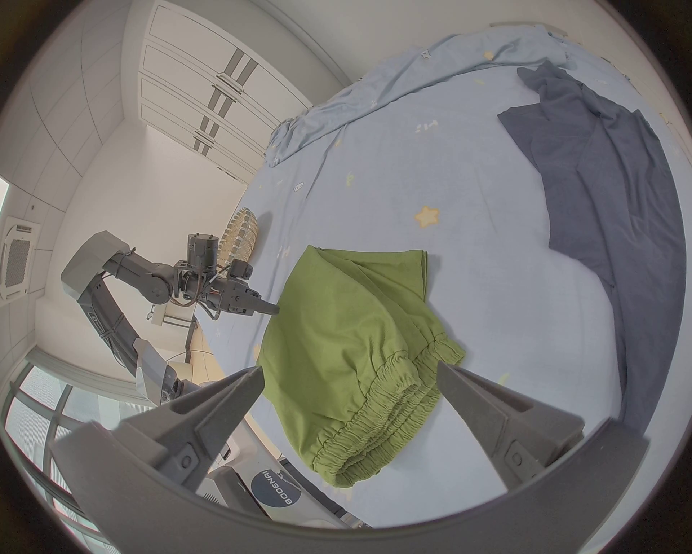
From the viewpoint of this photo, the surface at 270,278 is 45 cm away.
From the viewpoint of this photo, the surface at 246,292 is 27 cm away.
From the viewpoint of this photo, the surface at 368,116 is 47 cm away.
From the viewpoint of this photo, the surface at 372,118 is 45 cm away.
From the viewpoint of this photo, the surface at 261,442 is 28 cm away.
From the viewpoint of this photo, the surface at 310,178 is 52 cm away.
